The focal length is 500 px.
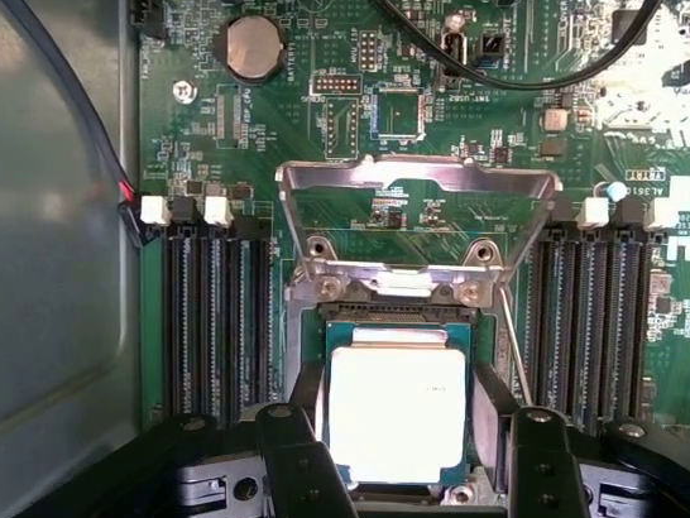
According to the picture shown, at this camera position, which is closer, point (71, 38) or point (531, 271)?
point (71, 38)

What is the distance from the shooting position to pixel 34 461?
0.439 ft

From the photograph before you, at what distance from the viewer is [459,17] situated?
0.15 meters

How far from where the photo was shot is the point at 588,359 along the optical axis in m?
0.17

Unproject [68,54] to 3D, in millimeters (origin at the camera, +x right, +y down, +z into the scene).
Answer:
(-78, -58, 139)

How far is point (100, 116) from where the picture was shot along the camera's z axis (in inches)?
6.20

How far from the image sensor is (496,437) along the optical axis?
0.11 m

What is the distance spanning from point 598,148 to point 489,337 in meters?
0.07

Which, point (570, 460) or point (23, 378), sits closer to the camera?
point (570, 460)

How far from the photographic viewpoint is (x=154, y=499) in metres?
0.09

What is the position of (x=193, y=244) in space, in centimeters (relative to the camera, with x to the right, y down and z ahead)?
(-5.2, -0.5, 17.2)

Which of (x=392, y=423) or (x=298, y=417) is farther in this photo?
(x=392, y=423)

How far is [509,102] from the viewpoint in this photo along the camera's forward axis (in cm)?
16.4

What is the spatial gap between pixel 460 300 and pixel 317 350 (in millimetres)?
52

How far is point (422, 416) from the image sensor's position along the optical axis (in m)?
0.14

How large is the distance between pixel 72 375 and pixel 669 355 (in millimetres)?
192

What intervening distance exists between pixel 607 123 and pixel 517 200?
1.53 inches
